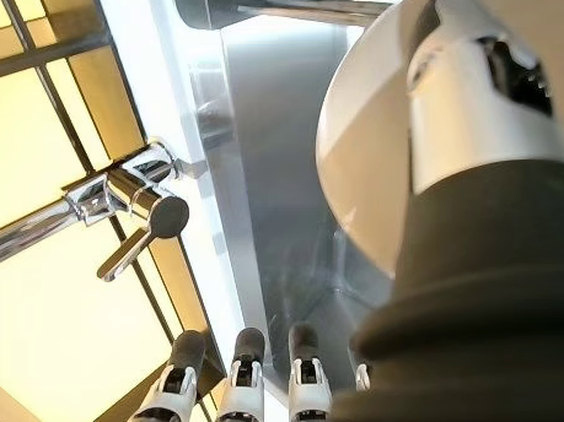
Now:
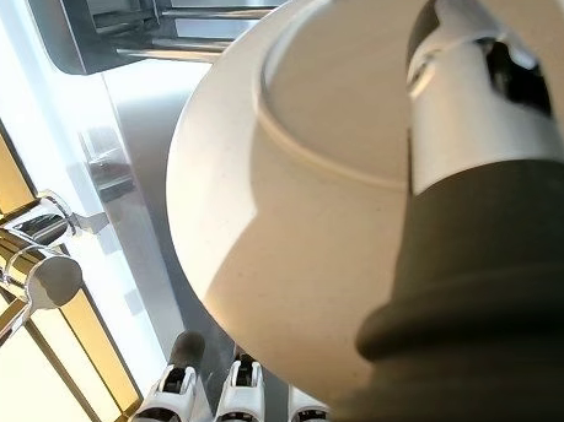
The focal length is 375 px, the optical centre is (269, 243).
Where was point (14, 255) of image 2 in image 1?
[136, 192]
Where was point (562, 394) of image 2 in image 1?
on the gripper
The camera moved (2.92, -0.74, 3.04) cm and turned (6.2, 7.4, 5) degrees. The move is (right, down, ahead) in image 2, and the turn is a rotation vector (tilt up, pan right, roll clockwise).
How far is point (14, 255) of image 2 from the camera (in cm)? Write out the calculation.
Same point in image 1: (136, 192)
Lens distortion: small
Corrected for the turn = (136, 192) rotated by (-6.2, -7.4, -5) degrees = (77, 246)
Disparity in x = 77 - 14 = 63 px
Pixels from centre = 77 - 269 = -192 px
Depth = (focal length * move right - pixels from centre * move ahead) / disparity = (375 * 2.92 - (-192) * 3.04) / 63 = (1095 - (-583.68)) / 63 = 1678.68 / 63 = 26.6 cm
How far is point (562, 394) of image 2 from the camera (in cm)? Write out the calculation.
Same point in image 1: it moves with the camera, so can't triangulate
Depth by eye: about 4.0 cm
